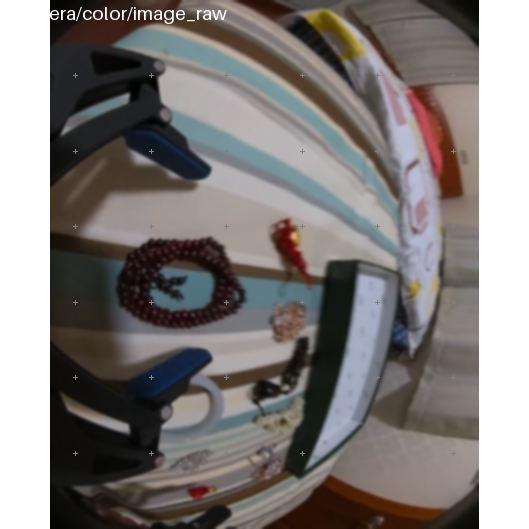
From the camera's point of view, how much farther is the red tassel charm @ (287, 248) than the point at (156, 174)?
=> 2.3 inches farther.
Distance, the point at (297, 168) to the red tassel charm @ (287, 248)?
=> Approximately 3.1 inches.
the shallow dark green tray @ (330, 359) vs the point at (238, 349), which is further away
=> The shallow dark green tray @ (330, 359), I'd say.
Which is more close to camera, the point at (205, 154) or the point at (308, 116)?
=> The point at (205, 154) is the nearer one.
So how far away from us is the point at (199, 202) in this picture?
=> 4.7 inches, roughly.
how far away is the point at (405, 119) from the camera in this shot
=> 16.5 inches.
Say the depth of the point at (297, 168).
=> Somewhere near 6.8 inches.
